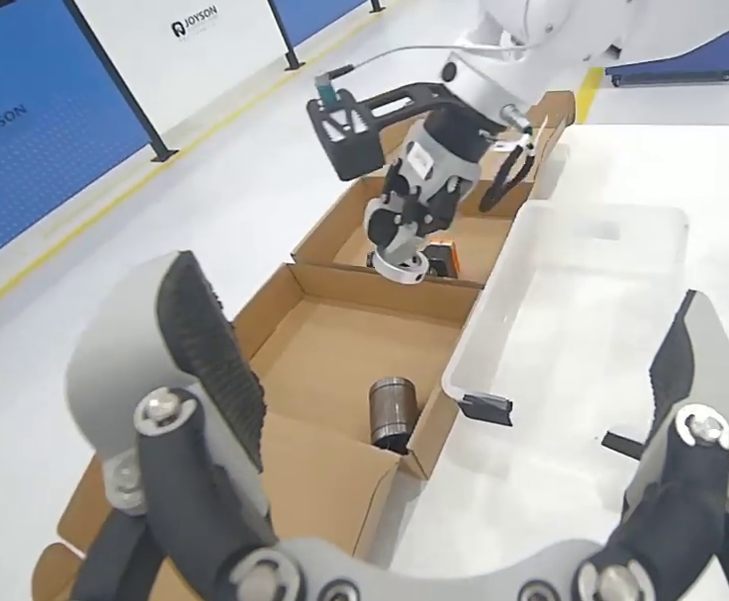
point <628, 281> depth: 0.55 meters
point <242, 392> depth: 0.11 meters
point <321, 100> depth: 0.33 meters
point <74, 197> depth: 2.96 meters
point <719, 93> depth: 1.85 meters
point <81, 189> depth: 2.93 meters
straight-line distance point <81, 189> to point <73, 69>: 0.66 meters
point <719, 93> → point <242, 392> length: 2.58 meters
